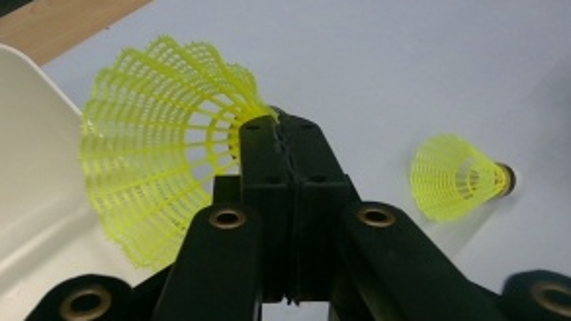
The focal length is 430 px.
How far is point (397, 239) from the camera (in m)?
0.072
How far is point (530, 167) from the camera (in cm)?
36.2
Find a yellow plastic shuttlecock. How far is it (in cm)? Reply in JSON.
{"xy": [458, 179], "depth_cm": 33.7}
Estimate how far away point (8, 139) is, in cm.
25.1
